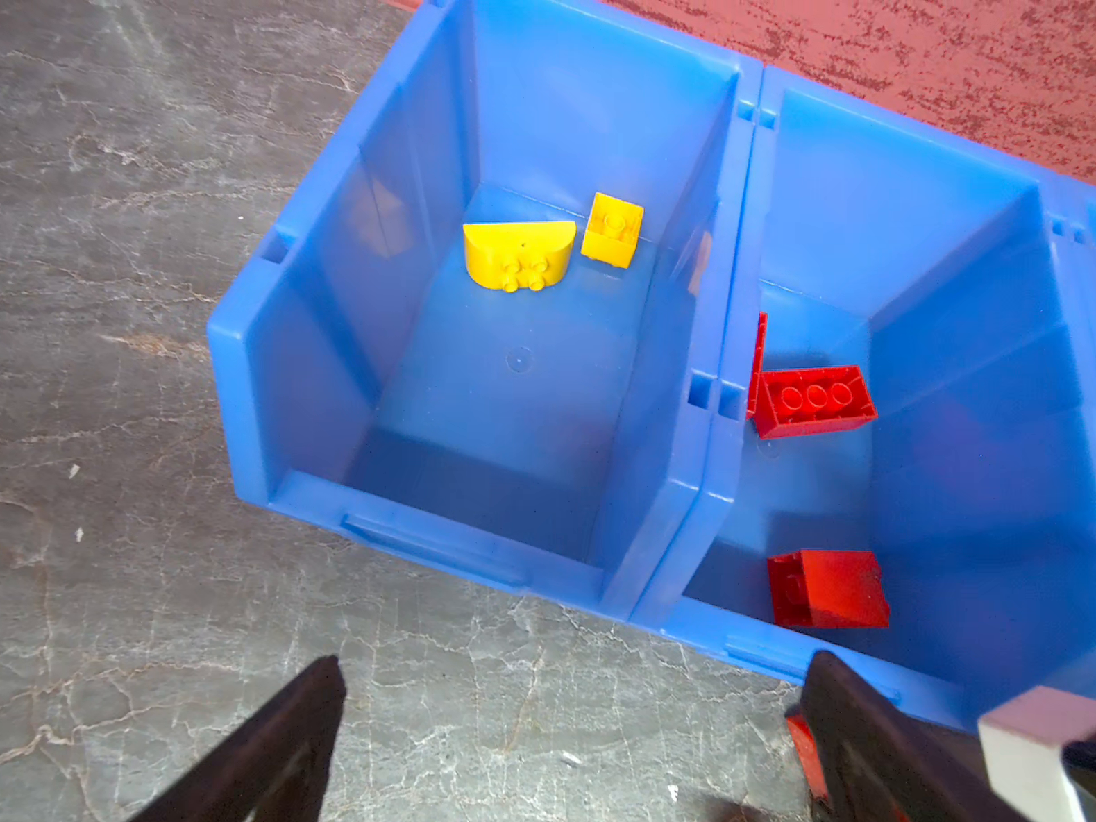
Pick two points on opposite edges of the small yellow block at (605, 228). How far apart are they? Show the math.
Actual span ≈ 3.2 cm
Opposite edges: (588, 223), (637, 239)
Span in the image = √((637 - 588)² + (239 - 223)²) = 52 px
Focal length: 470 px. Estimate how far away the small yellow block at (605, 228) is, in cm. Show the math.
Depth = focal length × actual span / span in the image = 470 × 3.2 / 52 = 28.9 cm
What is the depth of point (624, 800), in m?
0.205
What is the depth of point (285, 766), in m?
0.077
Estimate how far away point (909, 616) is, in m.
0.223
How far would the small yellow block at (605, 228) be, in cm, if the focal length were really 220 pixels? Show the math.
Depth = focal length × actual span / span in the image = 220 × 3.2 / 52 = 13.5 cm
